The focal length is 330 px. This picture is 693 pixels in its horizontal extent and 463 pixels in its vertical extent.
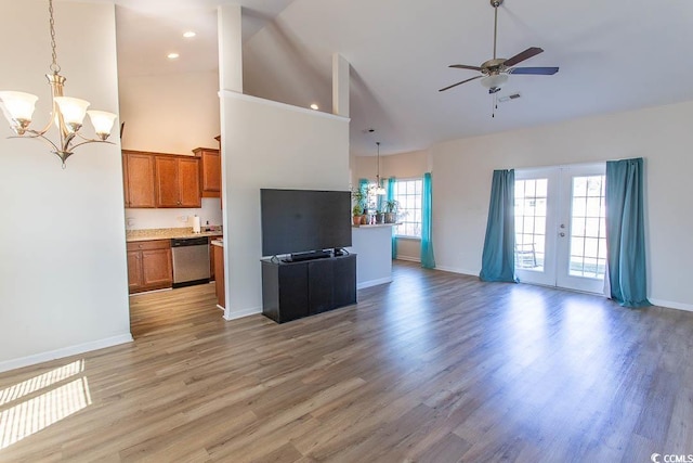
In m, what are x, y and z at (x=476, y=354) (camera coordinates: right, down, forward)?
(1.31, 1.23, 3.36)

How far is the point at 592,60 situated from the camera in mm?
4109

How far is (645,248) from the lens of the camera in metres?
4.93

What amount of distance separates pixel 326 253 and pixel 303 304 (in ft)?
3.05

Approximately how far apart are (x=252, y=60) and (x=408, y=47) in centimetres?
298

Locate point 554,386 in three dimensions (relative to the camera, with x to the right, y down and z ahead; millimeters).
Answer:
(1729, 1284, 2768)

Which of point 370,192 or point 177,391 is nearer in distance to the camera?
point 177,391

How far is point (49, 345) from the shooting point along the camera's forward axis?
3230mm

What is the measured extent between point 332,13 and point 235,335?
421 centimetres

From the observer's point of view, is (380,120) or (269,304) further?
(380,120)

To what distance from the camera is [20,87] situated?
299 centimetres

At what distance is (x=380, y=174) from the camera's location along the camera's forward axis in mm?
9523

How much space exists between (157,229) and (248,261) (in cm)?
281

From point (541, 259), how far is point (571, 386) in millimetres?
3899

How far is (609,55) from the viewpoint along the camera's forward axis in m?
3.99

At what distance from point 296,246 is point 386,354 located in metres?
1.89

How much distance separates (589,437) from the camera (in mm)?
2164

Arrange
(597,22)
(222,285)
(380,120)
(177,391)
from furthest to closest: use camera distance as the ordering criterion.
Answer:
1. (380,120)
2. (222,285)
3. (597,22)
4. (177,391)

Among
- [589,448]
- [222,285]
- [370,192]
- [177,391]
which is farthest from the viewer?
[370,192]

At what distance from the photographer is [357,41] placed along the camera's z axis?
15.7 feet

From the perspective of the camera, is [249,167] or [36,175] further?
[249,167]

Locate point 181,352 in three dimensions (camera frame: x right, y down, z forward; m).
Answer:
(-1.68, 1.23, 3.39)

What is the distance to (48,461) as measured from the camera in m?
1.97
